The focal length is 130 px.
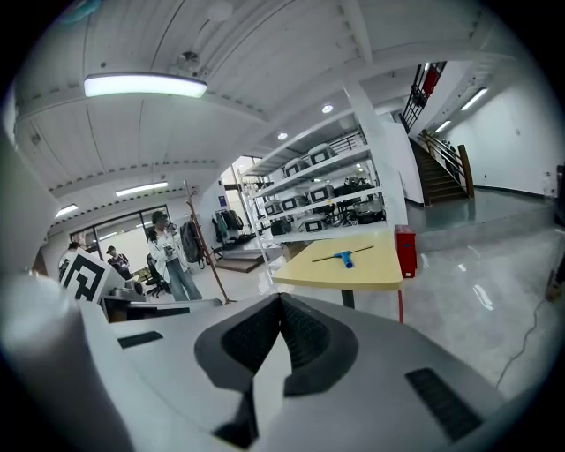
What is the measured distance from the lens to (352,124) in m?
1.274

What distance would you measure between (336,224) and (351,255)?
1248 millimetres

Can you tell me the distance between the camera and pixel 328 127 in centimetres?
128.4

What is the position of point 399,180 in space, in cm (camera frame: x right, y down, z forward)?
(138.6, -57.3, 121.4)

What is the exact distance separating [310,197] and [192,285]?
2081mm

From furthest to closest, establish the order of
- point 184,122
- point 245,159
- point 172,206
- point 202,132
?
point 245,159 > point 172,206 > point 202,132 > point 184,122

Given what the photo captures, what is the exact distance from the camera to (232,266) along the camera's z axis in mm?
3232

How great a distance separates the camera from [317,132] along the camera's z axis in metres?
1.374

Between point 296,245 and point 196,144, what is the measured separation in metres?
2.757

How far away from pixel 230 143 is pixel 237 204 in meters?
3.567

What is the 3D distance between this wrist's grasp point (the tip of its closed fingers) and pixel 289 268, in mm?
655

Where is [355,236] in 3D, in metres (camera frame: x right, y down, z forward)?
(0.533, 0.050, 0.889)

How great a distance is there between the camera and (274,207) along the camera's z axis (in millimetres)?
2152

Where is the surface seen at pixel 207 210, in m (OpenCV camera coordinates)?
(-2.758, -0.703, 4.616)

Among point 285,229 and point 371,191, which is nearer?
point 371,191

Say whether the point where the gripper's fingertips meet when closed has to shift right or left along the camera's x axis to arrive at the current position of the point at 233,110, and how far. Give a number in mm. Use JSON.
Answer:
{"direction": "left", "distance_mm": 681}

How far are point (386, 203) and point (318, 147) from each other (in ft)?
3.154

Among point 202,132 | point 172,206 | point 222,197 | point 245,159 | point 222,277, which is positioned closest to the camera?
point 202,132

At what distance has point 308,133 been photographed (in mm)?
1301

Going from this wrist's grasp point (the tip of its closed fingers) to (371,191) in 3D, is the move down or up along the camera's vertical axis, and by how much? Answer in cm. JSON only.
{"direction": "up", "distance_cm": 42.3}

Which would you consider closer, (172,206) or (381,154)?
(381,154)

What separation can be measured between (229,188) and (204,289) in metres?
4.480

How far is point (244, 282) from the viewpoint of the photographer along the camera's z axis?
2.394 metres

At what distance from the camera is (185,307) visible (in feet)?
0.361

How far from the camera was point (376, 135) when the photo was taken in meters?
1.206

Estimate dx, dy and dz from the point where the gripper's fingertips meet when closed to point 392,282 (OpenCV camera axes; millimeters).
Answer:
(361, 115, 230)
